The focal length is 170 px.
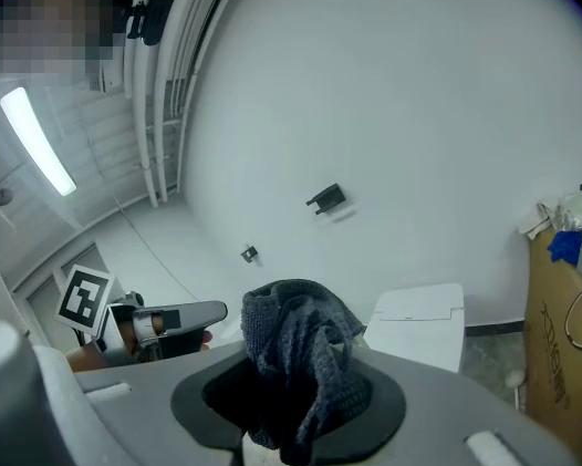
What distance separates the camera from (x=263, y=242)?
5.085 feet

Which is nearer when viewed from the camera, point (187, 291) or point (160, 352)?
point (160, 352)

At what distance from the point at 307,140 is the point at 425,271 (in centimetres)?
90.5

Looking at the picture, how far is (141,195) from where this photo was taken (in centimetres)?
202.1

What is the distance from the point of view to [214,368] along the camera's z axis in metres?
0.05

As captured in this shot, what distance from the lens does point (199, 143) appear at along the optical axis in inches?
58.52

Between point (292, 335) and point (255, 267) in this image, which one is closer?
point (292, 335)

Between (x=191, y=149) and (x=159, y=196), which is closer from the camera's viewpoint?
(x=191, y=149)

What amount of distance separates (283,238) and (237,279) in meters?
1.62

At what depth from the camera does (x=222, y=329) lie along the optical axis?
2182mm

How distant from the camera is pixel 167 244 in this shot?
7.168 feet

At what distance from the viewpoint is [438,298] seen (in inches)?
20.34

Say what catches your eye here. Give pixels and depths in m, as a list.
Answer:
- cloth (300, 339): 0.069 m

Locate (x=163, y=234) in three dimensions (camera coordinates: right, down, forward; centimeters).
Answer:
(-194.6, -3.1, 219.0)

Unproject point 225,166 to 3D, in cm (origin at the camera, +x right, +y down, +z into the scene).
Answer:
(-57.8, -59.8, 139.6)

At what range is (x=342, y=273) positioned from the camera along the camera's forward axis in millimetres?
1088

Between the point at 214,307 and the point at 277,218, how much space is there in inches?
43.97

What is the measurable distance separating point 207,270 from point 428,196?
269.0 centimetres
